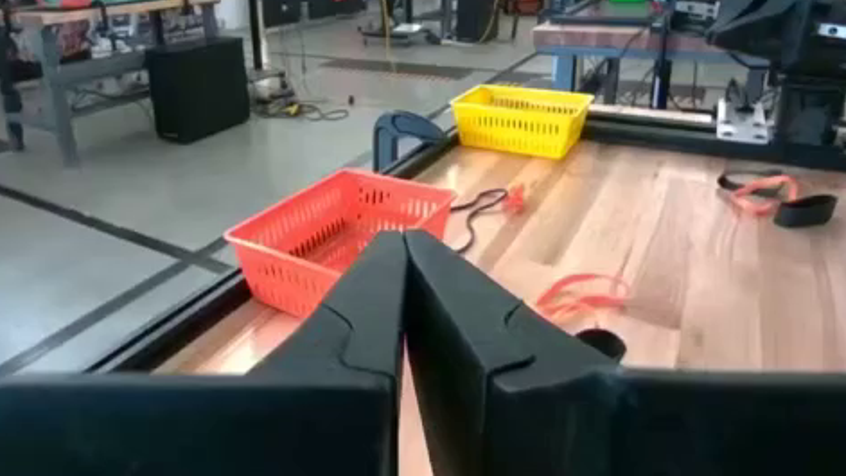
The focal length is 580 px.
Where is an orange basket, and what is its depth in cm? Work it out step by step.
Position in the image: (304, 239)
Opposite edges: (248, 283), (424, 185)
Apparent size = √((424 - 248)² + (283 - 185)²) = 201 px
Real size ≈ 16.0 cm
Distance from the camera = focal length × real size / apparent size = 580 × 16.0 / 201 = 46.2 cm
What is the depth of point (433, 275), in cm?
8.4
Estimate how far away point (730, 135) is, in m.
0.671
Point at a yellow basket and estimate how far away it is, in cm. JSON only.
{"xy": [516, 119], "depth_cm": 68.3}
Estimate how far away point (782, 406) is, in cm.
3.5
